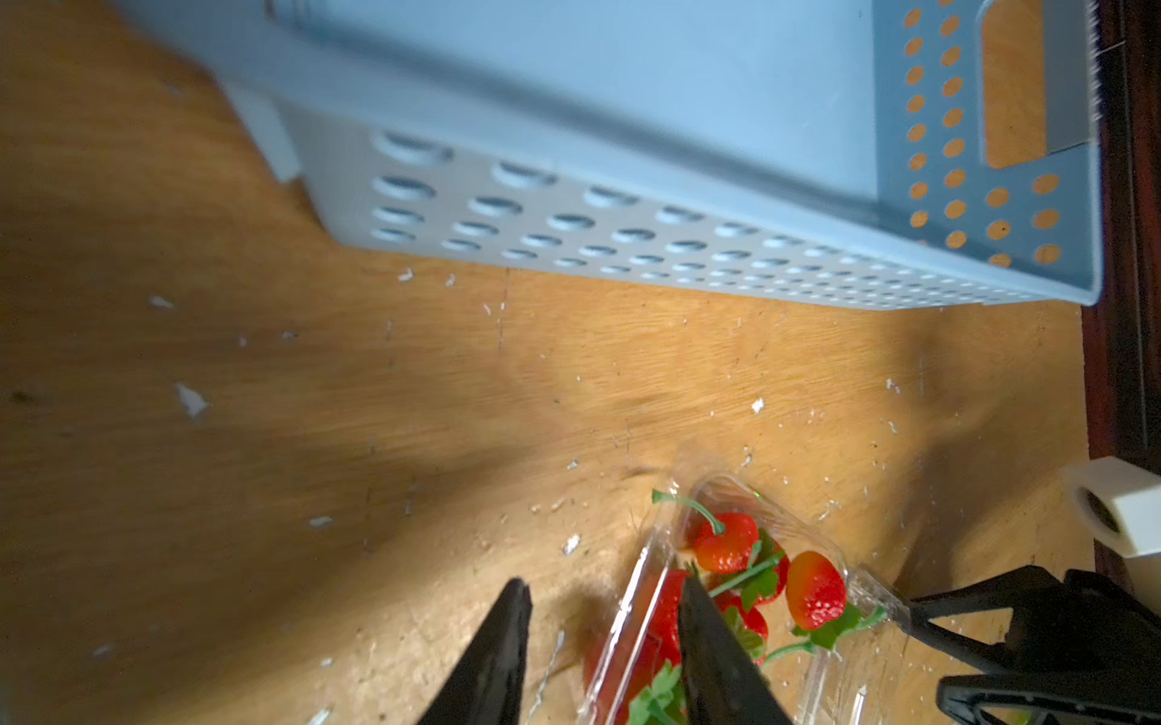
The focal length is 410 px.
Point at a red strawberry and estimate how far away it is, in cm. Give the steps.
Pixel: (816, 587)
Edges: (787, 602), (839, 574)
Span in the image = √((839 - 787)² + (602 - 574)²) = 59 px
Physical span ≈ 2.5 cm
Depth = focal length · physical span / span in the image = 410 · 2.5 / 59 = 17.4 cm
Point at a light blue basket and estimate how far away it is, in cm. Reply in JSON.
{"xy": [707, 109], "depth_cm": 16.7}
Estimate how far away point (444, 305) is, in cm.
11.9
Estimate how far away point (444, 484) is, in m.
0.120
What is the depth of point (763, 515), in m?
0.191
